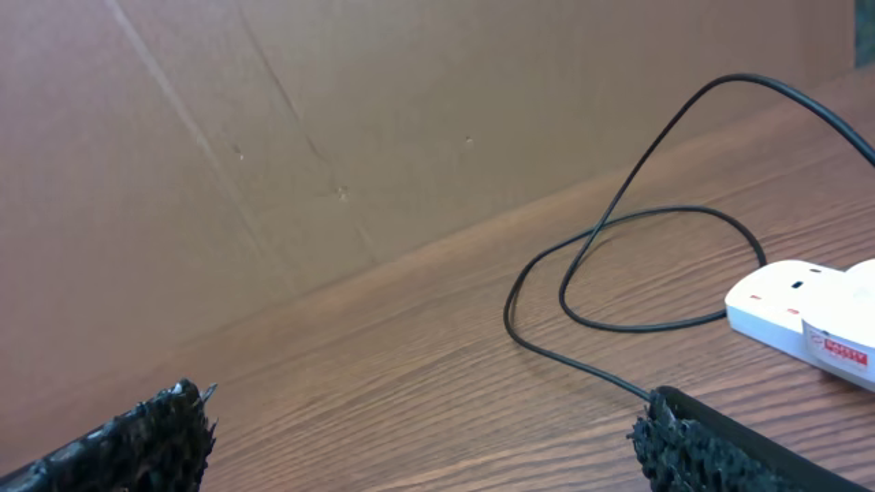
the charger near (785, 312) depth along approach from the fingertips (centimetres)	15.5
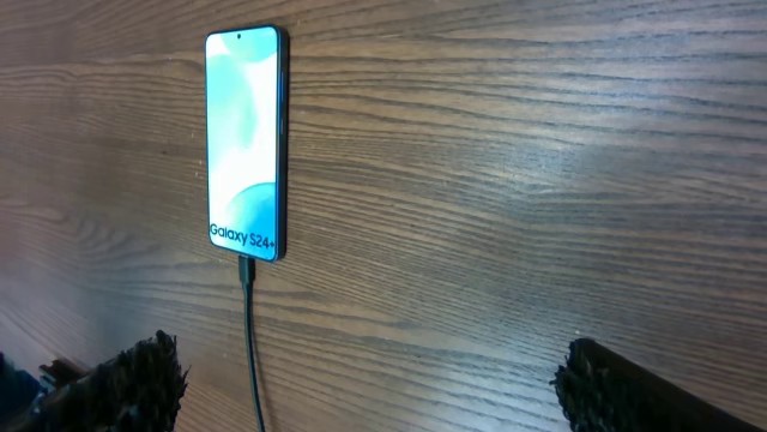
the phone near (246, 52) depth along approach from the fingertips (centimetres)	20.7
